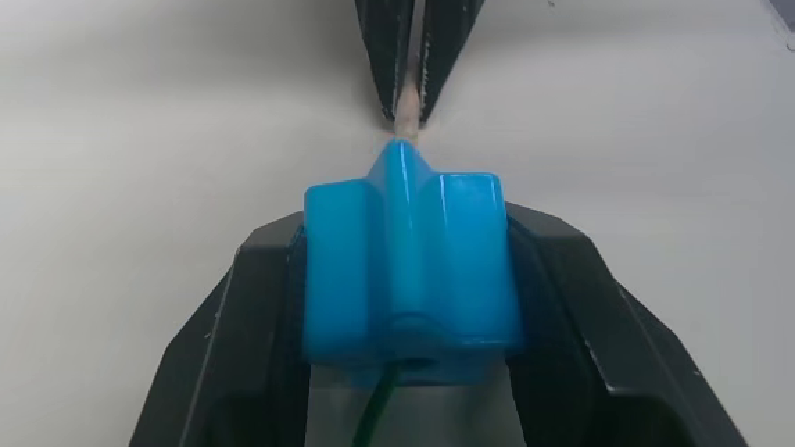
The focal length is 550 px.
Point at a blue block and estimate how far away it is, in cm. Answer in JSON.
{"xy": [411, 281], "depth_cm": 7.0}
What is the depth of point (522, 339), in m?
0.072
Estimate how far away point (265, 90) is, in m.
0.128
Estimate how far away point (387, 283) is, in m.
0.072
